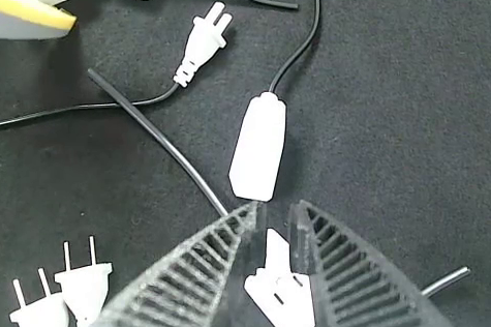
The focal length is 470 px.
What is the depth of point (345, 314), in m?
0.095
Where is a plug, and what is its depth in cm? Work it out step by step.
Pixel: (205, 40)
Endpoints: (189, 40), (217, 49)
Apparent size = sqrt((217 - 189)**2 + (49 - 40)**2) = 29 px
Actual size ~ 1.7 cm
Distance from the camera = focal length * actual size / apparent size = 470 * 1.7 / 29 = 27.6 cm
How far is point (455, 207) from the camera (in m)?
0.248
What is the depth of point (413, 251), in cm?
24.0
